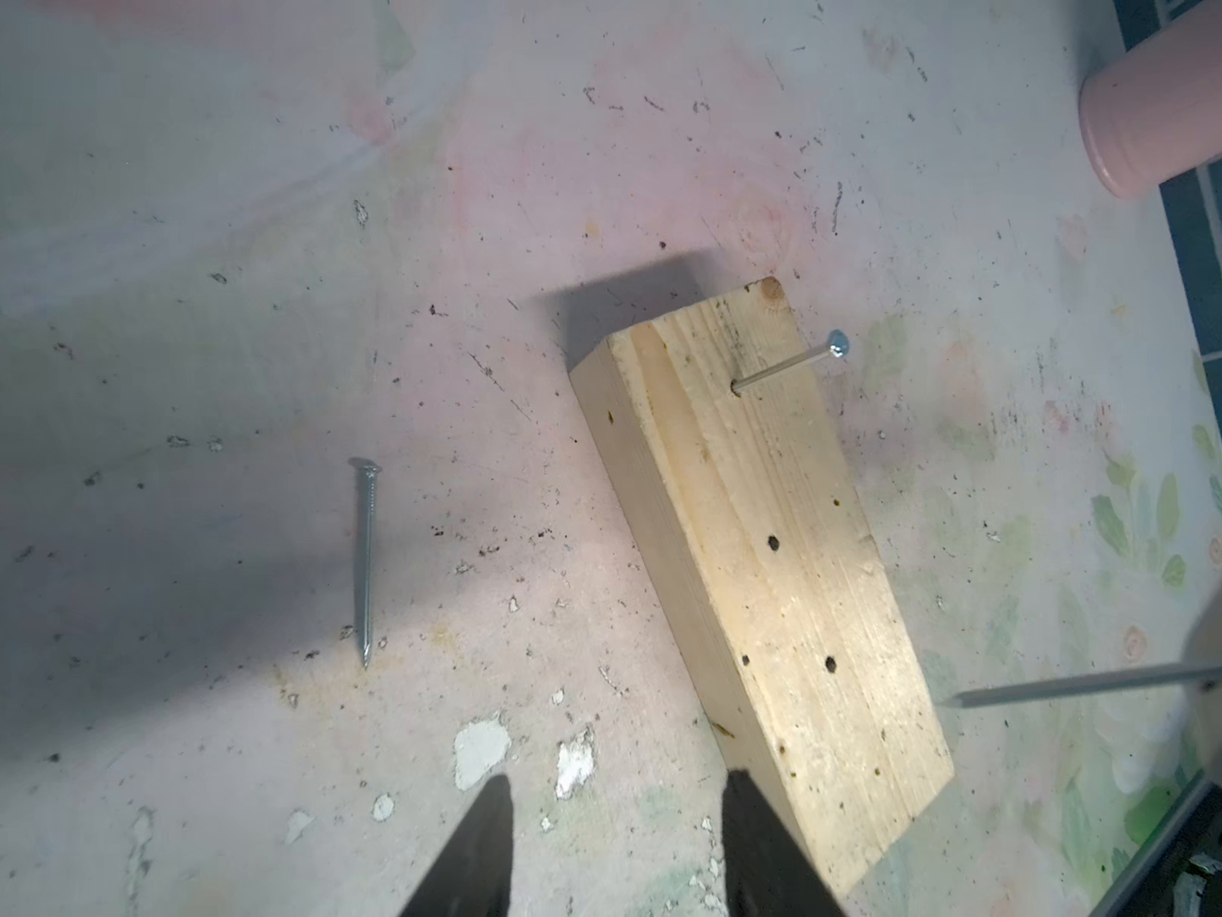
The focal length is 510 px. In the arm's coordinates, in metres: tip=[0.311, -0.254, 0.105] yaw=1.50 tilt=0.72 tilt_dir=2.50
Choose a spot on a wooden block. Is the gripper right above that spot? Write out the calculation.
Wooden block: at (733, 485)
Where the gripper would land: (504, 677)
Gap right in the image ≈ 0.068 m
Gap up in the image ≈ 0.061 m
Image right, in the arm's axes = (cos(yaw), sin(yaw)) = (cos(1.50), sin(1.50)) = (0.071, 0.997)
Image up, in the arm's axes = (-sin(yaw), cos(yaw)) = (-0.997, 0.071)
Move = gap right · image right + gap up · image up = 0.068 · (0.071, 0.997) + 0.061 · (-0.997, 0.071) = (-0.056, 0.072) m
Goal = tip + move = (0.311, -0.254) + (-0.056, 0.072) = (0.255, -0.182) m
Length of the move = √((-0.056)² + 0.072²) = 0.091 m
Lined up (within 0.02 m)? 0.091 ≥ 0.02, so no
